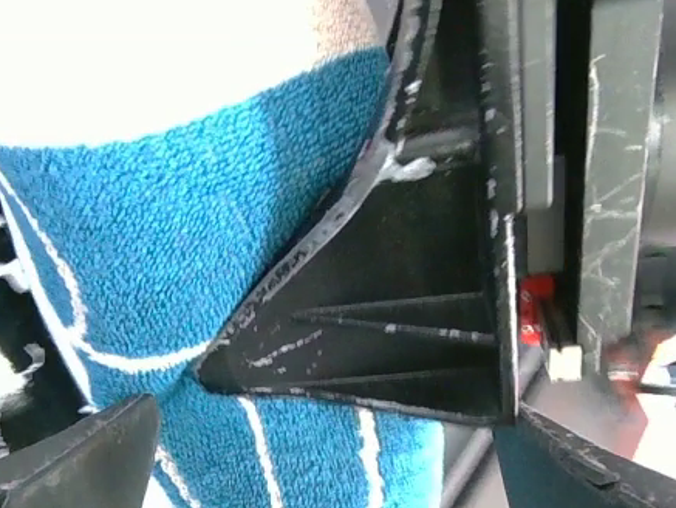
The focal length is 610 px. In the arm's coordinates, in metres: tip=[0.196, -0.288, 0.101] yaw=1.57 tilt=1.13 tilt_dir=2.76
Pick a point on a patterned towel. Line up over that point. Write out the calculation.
Patterned towel: pixel (166, 110)
Spot straight below the gripper: (324, 415)
Offset right in the image ≈ -0.050 m
Offset up in the image ≈ 0.057 m
Image right, in the arm's axes = (cos(yaw), sin(yaw)) = (cos(1.57), sin(1.57)) = (0.001, 1.000)
Image up, in the arm's axes = (-sin(yaw), cos(yaw)) = (-1.000, 0.001)
Move = offset right × image right + offset up × image up = -0.050 × (0.001, 1.000) + 0.057 × (-1.000, 0.001) = (-0.057, -0.050) m
New position = tip + move = (0.196, -0.288) + (-0.057, -0.050) = (0.139, -0.338) m
Distance to move = √((-0.057)² + (-0.050)²) = 0.076 m
Lined up already (within 0.02 m)? 0.076 ≥ 0.02, so no
